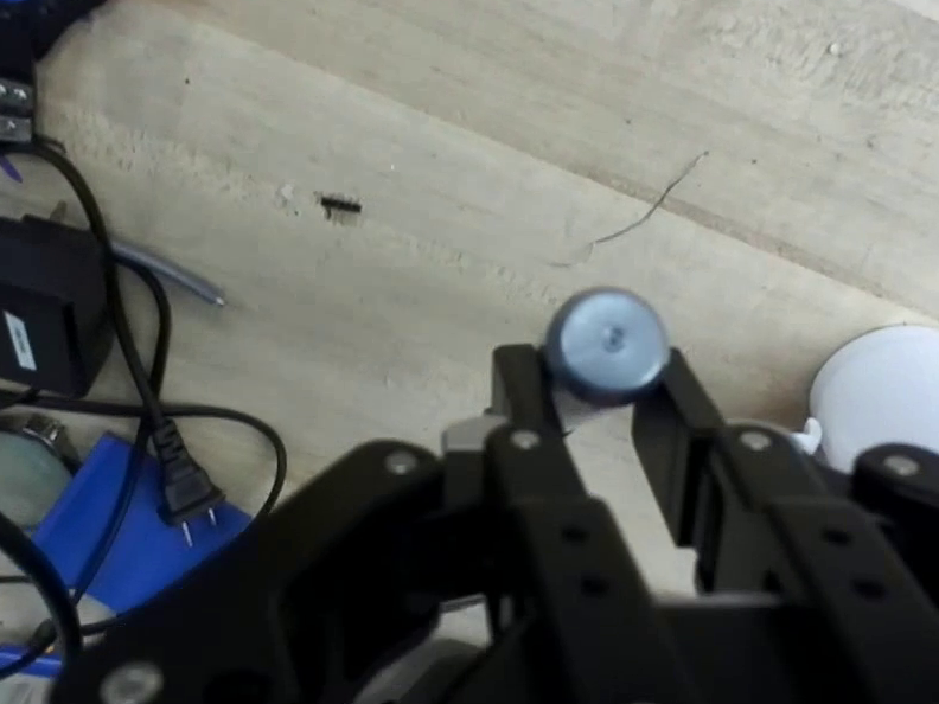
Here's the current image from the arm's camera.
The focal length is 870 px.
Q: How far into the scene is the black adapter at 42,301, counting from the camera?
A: about 30 centimetres
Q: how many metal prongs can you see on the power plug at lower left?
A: Two prongs
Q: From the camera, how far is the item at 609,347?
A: about 15 centimetres
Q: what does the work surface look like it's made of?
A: Wood
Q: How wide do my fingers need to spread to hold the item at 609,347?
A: about 2 centimetres
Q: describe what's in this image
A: A black gripper holds a round, grey-topped object over a light tabletop, with black cables, a plug and a blue item on the left and a white rounded object on the right.
